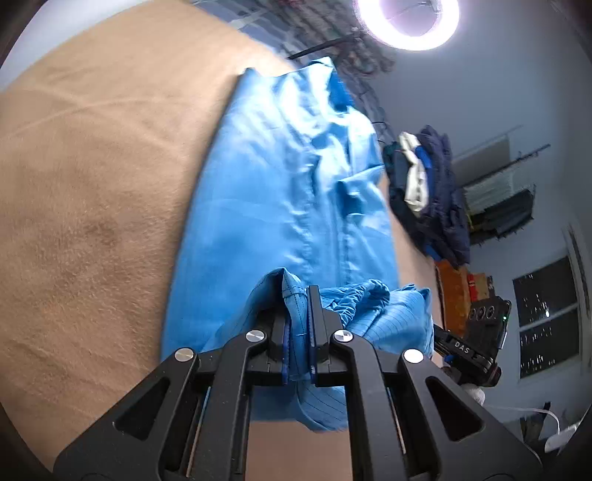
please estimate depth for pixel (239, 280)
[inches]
Around 5.9 inches.
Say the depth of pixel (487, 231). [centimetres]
Looks like 186.3 centimetres.
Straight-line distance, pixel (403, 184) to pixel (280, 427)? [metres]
I get 0.524 metres.
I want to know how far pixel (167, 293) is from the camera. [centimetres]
Maybe 12.9 centimetres.
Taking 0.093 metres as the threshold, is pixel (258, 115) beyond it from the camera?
Yes.
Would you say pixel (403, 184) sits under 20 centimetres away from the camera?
No.
